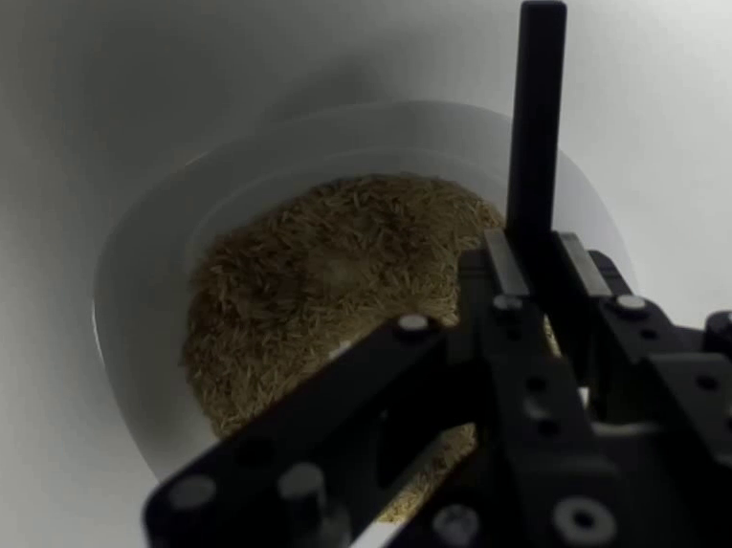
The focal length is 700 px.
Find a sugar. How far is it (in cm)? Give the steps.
Location: (349, 260)
Edge pixels: (184, 353), (489, 203)
Span in pixels = sqrt((489 - 184)^2 + (353 - 203)^2) = 340 px
Real span ≈ 14.7 cm
Distance from the camera = focal length * real span / span in pixels = 700 * 14.7 / 340 = 30.3 cm
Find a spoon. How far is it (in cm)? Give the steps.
Location: (539, 107)
Edge pixels: (511, 134), (558, 137)
Span in pixels = sqrt((558 - 511)^2 + (137 - 134)^2) = 47 px
Real span ≈ 1.1 cm
Distance from the camera = focal length * real span / span in pixels = 700 * 1.1 / 47 = 16.4 cm
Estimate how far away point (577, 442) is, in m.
0.09
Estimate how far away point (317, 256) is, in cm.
30.0
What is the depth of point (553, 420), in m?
0.09
